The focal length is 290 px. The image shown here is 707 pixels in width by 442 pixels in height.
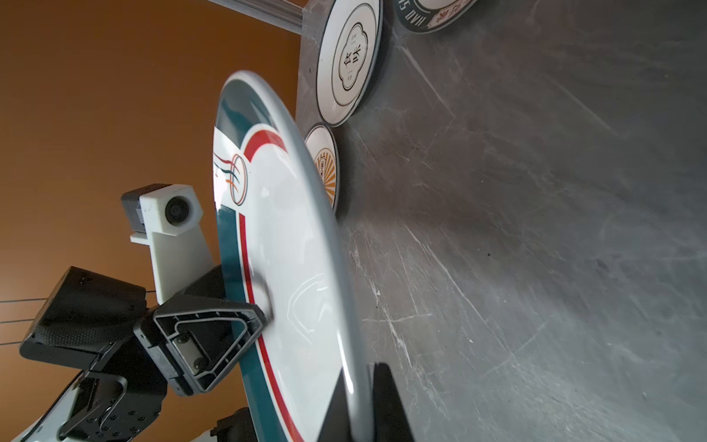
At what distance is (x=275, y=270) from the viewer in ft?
0.622

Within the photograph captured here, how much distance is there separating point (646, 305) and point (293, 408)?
19.7 centimetres

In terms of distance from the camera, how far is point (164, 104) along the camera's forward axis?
624mm

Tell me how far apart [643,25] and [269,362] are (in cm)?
29.1

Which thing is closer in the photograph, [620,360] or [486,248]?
[620,360]

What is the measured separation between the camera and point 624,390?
0.508 feet

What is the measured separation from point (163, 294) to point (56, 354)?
0.341 feet

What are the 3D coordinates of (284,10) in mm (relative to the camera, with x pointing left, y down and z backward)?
(163, -470, -694)

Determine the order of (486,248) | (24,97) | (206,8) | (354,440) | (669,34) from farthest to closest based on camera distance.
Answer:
(206,8) → (24,97) → (486,248) → (669,34) → (354,440)

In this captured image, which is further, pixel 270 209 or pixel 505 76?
pixel 505 76

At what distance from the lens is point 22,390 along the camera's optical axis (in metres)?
0.583

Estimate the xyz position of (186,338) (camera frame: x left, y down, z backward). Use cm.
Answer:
(11.5, 7.6, -21.1)

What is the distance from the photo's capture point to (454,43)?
266mm

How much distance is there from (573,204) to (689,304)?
0.220 feet

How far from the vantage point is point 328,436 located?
6.7 cm

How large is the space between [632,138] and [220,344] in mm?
286

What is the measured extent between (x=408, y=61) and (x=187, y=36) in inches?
21.65

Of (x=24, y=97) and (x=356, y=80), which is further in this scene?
(x=24, y=97)

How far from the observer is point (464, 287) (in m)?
0.249

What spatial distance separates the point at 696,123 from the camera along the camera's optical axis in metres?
0.133

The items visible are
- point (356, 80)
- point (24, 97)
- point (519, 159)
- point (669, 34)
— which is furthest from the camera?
point (24, 97)

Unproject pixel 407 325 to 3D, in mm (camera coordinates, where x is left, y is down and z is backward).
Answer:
(-57, 102, -311)

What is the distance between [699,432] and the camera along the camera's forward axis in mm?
131
